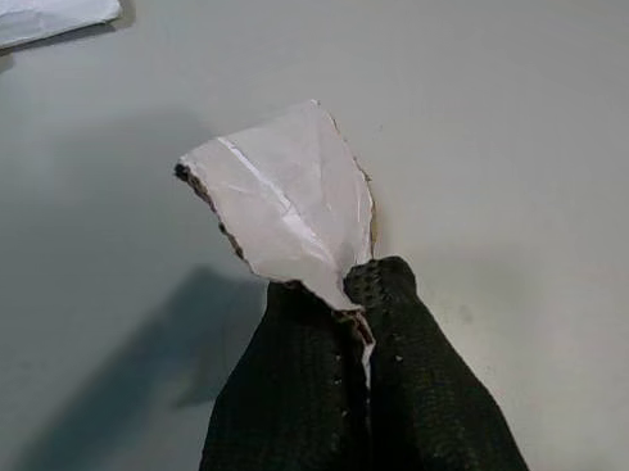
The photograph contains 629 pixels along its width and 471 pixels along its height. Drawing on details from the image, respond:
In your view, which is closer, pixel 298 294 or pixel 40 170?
pixel 298 294

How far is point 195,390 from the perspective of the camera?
132mm

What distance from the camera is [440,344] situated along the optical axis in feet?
0.225

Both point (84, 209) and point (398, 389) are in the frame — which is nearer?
point (398, 389)

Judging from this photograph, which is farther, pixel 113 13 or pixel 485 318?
pixel 113 13

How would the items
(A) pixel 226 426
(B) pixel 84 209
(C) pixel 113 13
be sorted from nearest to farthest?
(A) pixel 226 426, (B) pixel 84 209, (C) pixel 113 13

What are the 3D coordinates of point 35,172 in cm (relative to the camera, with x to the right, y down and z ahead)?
(-8.9, -2.0, 16.2)

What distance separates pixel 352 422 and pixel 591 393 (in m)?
0.102

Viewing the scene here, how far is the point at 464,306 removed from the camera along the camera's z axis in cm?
14.8

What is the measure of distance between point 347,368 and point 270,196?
1.30 inches

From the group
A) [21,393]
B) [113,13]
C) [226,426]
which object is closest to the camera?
[226,426]

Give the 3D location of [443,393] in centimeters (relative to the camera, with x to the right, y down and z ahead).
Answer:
(1.5, 1.9, 6.2)

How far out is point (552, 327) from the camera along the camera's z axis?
0.488ft

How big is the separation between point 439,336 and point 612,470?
9.4 centimetres

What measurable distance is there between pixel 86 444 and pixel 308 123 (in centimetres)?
9.0

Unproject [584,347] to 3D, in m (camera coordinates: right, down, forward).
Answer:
(0.075, 0.031, 0.147)

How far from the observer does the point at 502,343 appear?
0.143 metres

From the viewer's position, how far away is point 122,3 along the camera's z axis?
8.55 inches

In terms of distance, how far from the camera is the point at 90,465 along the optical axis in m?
0.118

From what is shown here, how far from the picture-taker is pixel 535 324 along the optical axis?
14.8 centimetres

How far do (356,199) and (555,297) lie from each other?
8.1 centimetres

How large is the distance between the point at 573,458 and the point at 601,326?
4.1 centimetres

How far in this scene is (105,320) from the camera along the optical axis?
13.8 centimetres
